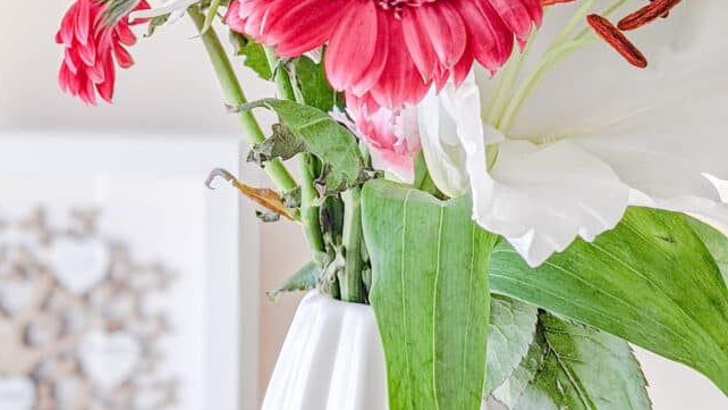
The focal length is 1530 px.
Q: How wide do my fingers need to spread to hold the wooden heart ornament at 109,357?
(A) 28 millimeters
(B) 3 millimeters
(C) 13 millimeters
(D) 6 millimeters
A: A
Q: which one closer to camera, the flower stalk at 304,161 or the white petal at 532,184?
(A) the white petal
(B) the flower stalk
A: A
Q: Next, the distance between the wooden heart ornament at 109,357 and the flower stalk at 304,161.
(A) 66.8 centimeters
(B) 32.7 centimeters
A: B
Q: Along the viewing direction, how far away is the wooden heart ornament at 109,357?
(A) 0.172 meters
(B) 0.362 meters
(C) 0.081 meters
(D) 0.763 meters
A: D
